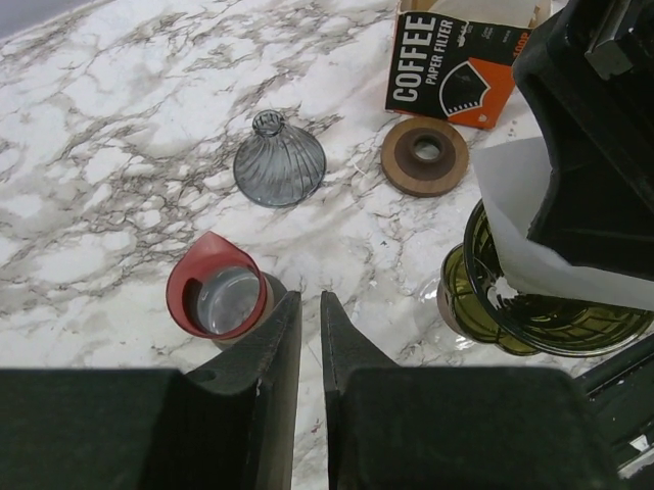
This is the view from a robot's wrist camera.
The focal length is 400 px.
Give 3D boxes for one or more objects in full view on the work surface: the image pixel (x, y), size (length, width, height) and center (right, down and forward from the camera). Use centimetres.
- round wooden coaster: [416, 175]; [9.9, 9.6, 2.4]; [11.2, -10.2, 46.0] cm

